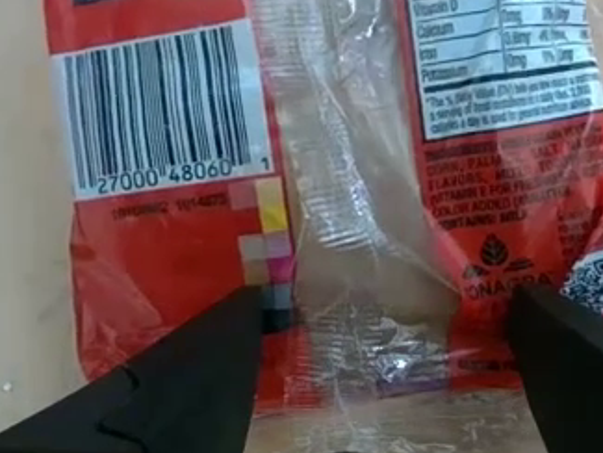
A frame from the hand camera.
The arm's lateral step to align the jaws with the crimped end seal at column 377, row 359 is 0.006 meters left.
